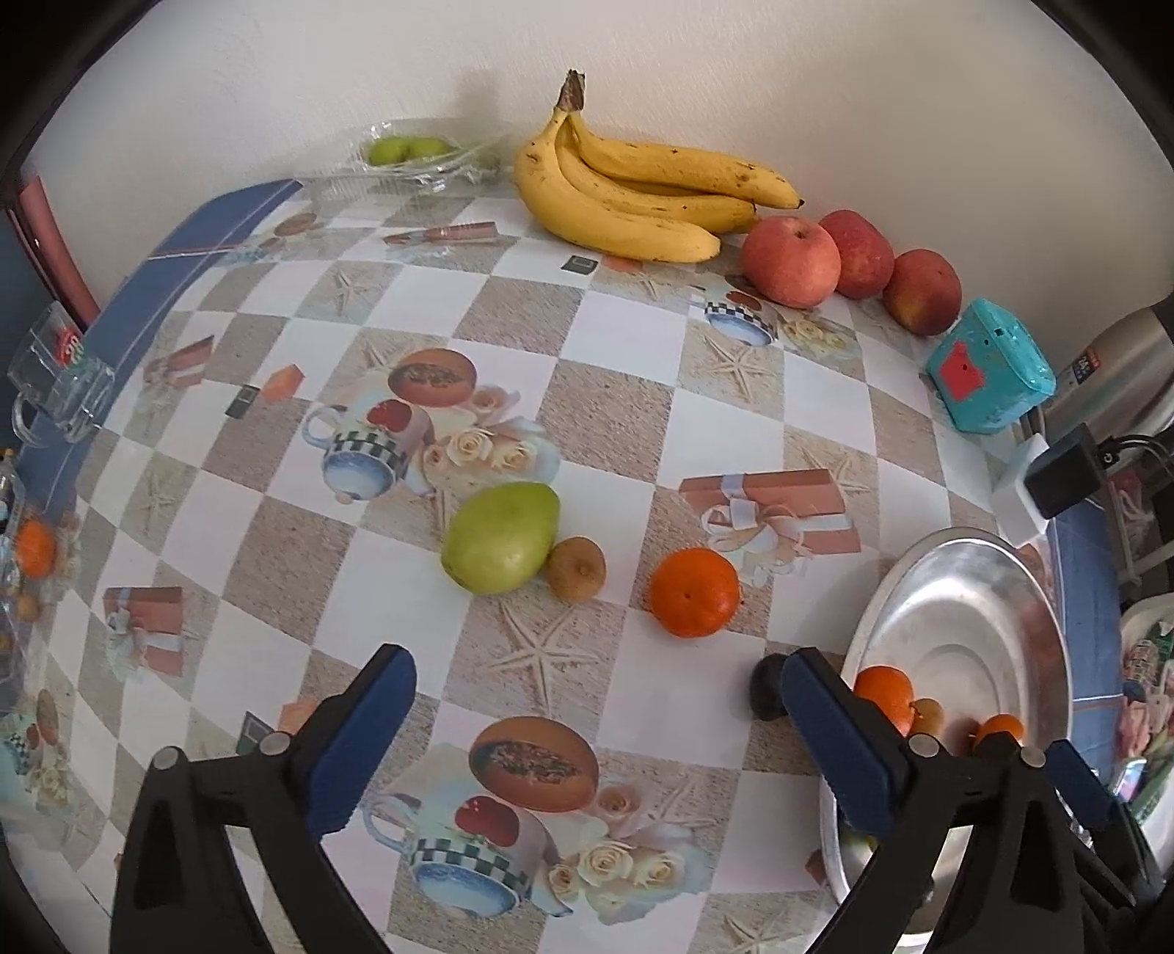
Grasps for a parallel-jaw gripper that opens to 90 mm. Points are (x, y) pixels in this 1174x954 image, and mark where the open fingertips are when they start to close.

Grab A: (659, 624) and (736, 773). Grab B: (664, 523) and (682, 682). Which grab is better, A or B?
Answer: B

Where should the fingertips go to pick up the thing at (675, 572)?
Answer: [[645, 545], [726, 653]]

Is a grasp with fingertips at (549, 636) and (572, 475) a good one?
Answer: Yes

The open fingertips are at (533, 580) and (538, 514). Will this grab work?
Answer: No

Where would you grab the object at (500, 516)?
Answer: [[523, 627], [532, 478]]

